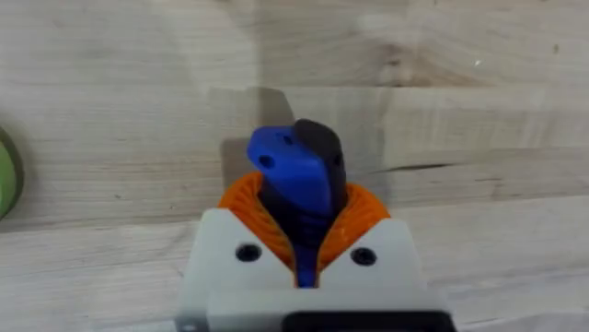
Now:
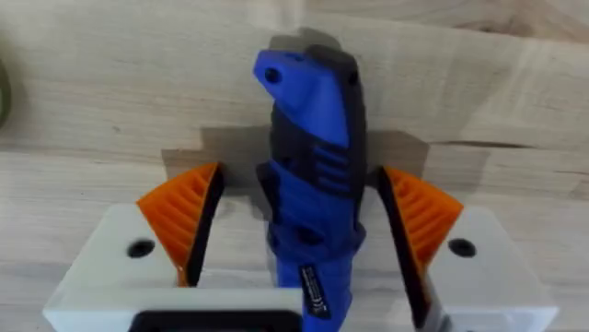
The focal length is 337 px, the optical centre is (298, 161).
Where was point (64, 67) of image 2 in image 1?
[73, 151]
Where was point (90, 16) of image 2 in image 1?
[97, 108]
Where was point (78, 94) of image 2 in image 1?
[84, 171]
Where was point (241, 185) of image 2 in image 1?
hidden
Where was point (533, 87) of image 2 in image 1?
[440, 120]
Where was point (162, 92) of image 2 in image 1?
[157, 161]
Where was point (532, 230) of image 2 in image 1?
[469, 231]
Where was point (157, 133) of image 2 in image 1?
[154, 195]
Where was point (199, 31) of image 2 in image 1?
[186, 110]
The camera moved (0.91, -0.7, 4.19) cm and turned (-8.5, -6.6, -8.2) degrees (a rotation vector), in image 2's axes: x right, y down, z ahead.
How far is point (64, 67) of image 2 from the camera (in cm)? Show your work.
Match in image 1: (73, 151)
Lens distortion: small
Corrected for the turn = (73, 151) rotated by (8.5, 6.6, 8.2) degrees = (128, 75)
Disparity in x = 128 - 64 = 64 px
Pixels from centre = 128 - 298 = -170 px
Depth = (focal length · move right - pixels from centre · move ahead) / disparity = (337 · 0.91 - (-170) · 4.19) / 64 = (306.67 - (-712.3)) / 64 = 1018.97 / 64 = 15.9 cm
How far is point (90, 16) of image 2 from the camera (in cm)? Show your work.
Match in image 1: (97, 108)
Lens distortion: small
Corrected for the turn = (97, 108) rotated by (8.5, 6.6, 8.2) degrees = (152, 35)
Disparity in x = 152 - 90 = 62 px
Pixels from centre = 152 - 298 = -146 px
Depth = (focal length · move right - pixels from centre · move ahead) / disparity = (337 · 0.91 - (-146) · 4.19) / 62 = (306.67 - (-611.74)) / 62 = 918.41 / 62 = 14.8 cm
